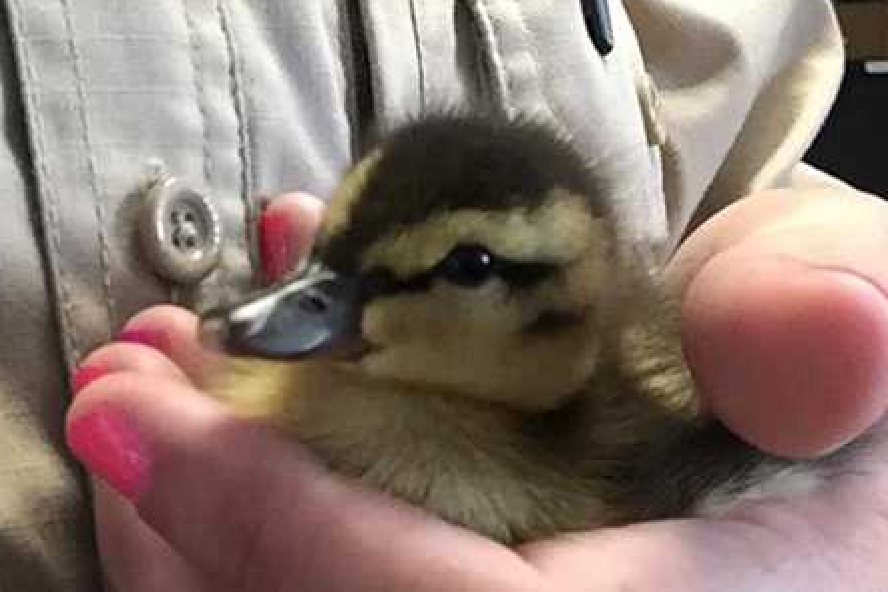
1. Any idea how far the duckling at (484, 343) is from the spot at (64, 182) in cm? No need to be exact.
About 5 centimeters.
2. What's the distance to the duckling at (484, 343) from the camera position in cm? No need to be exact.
About 36 centimeters.
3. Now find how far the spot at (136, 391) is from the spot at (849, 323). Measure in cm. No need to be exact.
About 8 centimeters.
